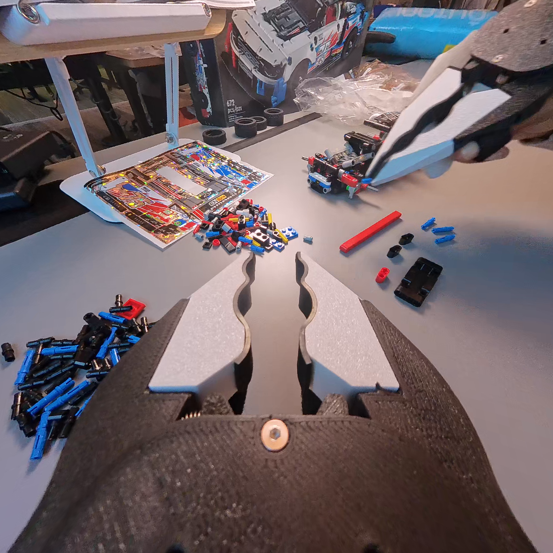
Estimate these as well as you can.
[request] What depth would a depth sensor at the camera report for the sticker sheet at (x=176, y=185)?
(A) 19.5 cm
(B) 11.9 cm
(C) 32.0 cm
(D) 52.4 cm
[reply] C
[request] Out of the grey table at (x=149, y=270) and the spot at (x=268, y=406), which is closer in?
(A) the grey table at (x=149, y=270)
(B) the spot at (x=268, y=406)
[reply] B
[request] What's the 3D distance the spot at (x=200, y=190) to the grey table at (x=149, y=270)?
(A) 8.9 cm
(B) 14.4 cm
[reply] B
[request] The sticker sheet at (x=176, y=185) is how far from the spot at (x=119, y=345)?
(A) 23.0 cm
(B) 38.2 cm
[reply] A
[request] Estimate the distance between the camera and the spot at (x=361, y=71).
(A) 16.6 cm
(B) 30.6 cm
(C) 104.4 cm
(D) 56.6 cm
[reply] D
